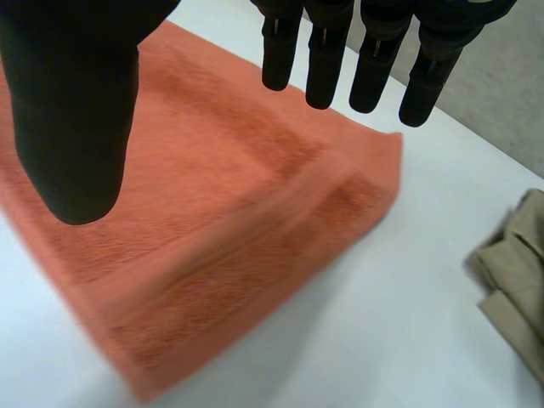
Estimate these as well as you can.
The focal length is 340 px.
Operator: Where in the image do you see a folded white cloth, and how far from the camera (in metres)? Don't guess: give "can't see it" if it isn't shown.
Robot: can't see it
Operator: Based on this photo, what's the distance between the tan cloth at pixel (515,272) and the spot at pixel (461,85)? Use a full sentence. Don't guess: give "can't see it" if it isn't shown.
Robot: As the crow flies, the tan cloth at pixel (515,272) to the spot at pixel (461,85) is 0.434 m.
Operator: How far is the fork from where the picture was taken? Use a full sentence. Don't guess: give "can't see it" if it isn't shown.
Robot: can't see it
